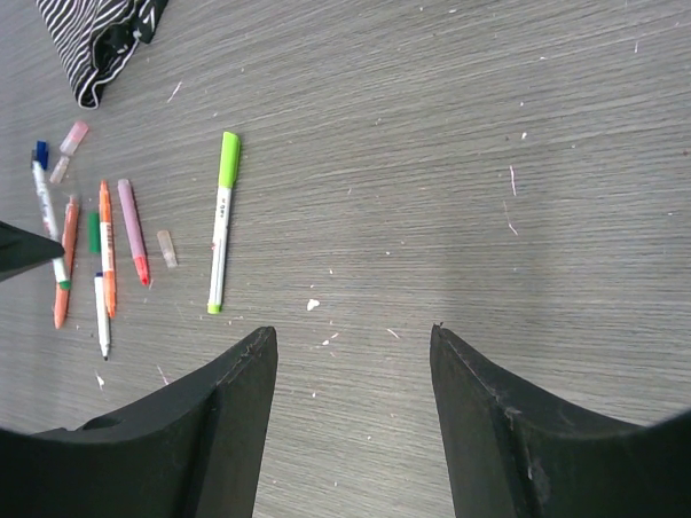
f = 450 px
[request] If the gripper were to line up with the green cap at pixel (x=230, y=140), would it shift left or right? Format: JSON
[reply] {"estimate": "left"}
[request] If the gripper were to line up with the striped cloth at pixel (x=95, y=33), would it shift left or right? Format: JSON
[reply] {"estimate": "left"}
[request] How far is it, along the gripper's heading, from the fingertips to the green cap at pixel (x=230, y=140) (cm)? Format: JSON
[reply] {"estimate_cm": 22.0}
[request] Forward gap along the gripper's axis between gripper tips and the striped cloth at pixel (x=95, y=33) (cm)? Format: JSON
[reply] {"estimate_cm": 35.8}
